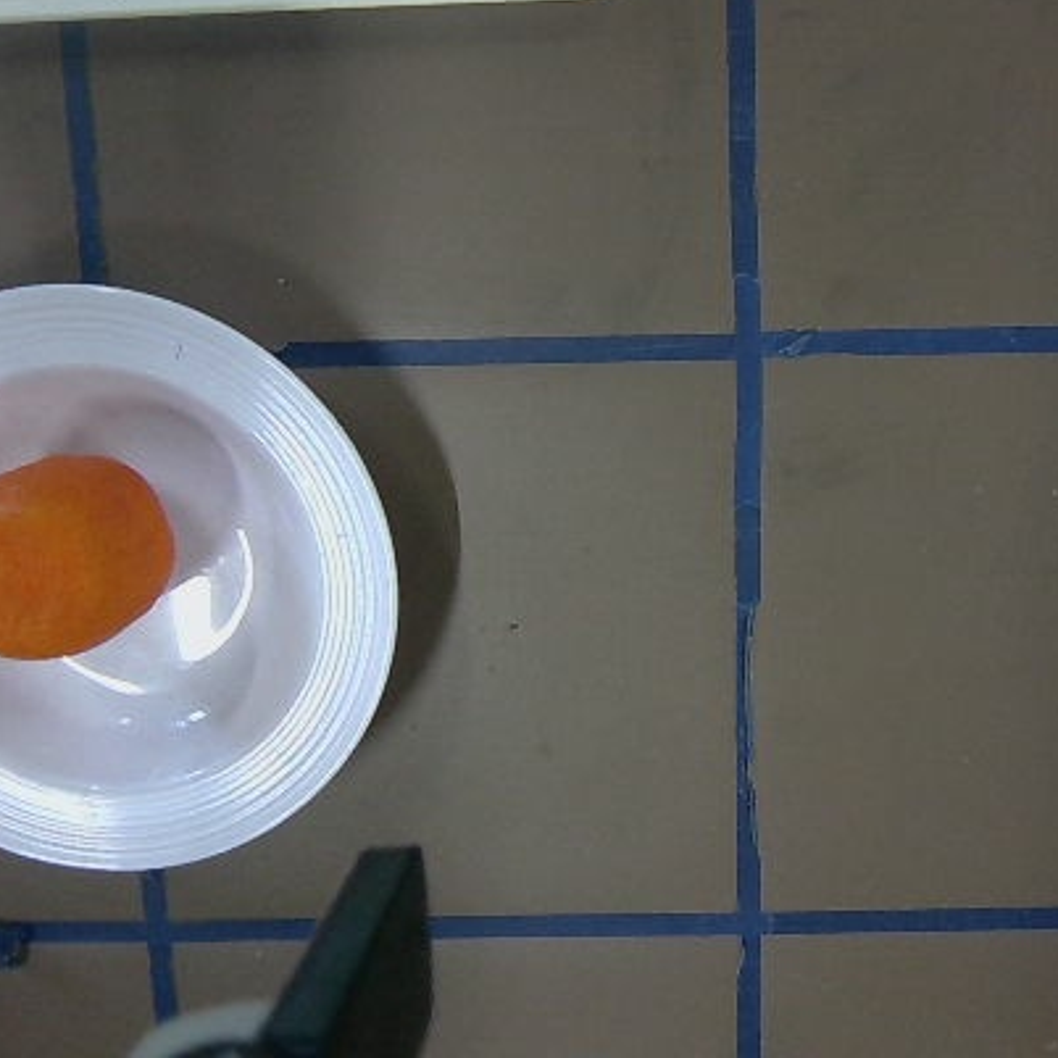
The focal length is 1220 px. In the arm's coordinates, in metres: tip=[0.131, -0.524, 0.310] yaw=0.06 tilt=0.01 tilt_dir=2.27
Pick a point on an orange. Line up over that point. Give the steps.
Orange: at (53, 556)
Going straight down, the gripper lands at: (736, 489)
Offset right in the picture ≈ -0.231 m
Offset up in the picture ≈ -0.008 m
Picture right, in the arm's axes = (cos(yaw), sin(yaw)) = (cos(0.06), sin(0.06)) = (0.998, 0.060)
Picture up, in the arm's axes = (-sin(yaw), cos(yaw)) = (-0.060, 0.998)
Move = offset right * picture right + offset up * picture up = -0.231 * (0.998, 0.060) + (-0.008) * (-0.060, 0.998) = (-0.230, -0.022) m
Target = tip + move = (0.131, -0.524) + (-0.230, -0.022) = (-0.099, -0.546) m
Distance to move = sqrt((-0.230)^2 + (-0.022)^2) = 0.231 m
Lined up already (within 0.02 m)? 0.231 >= 0.02, so no
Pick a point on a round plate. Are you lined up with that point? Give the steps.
Round plate: at (153, 748)
Going straight down, the gripper lands at: (736, 489)
Offset right in the picture ≈ -0.230 m
Offset up in the picture ≈ -0.097 m
Picture right, in the arm's axes = (cos(yaw), sin(yaw)) = (cos(0.06), sin(0.06)) = (0.998, 0.060)
Picture up, in the arm's axes = (-sin(yaw), cos(yaw)) = (-0.060, 0.998)
Move = offset right * picture right + offset up * picture up = -0.230 * (0.998, 0.060) + (-0.097) * (-0.060, 0.998) = (-0.224, -0.111) m
Target = tip + move = (0.131, -0.524) + (-0.224, -0.111) = (-0.093, -0.635) m
Distance to move = sqrt((-0.224)^2 + (-0.111)^2) = 0.250 m
Lined up (within 0.02 m)? 0.250 >= 0.02, so no
